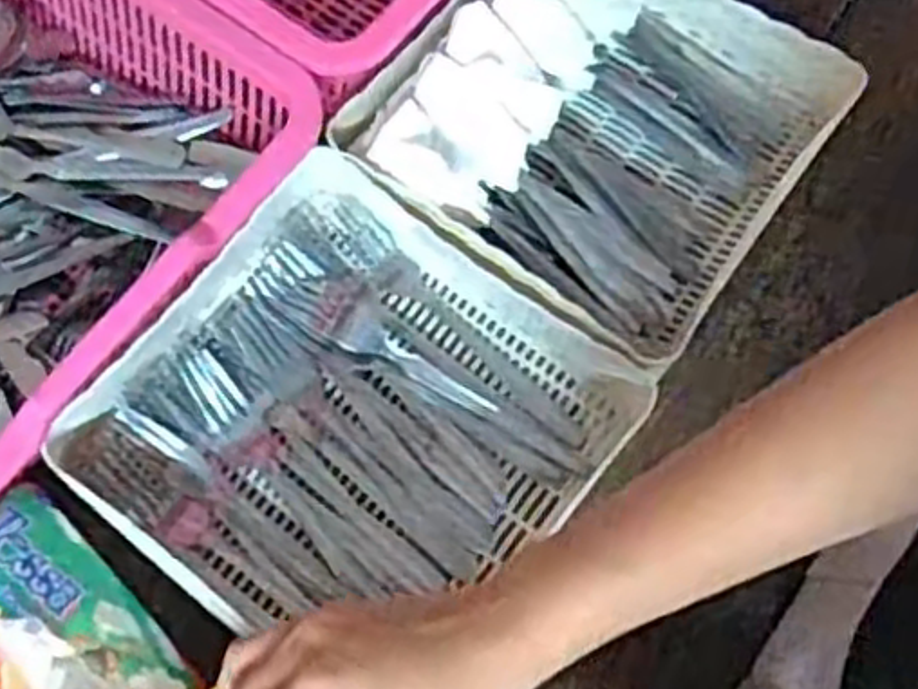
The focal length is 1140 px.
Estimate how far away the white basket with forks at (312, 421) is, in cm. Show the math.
Edges: (502, 277), (196, 603)
Real size ~ 22.2 cm
Apparent size = sqrt((502 - 196)**2 + (603 - 277)**2) = 447 px
Distance from the camera = focal length * real size / apparent size = 1140 * 22.2 / 447 = 56.6 cm
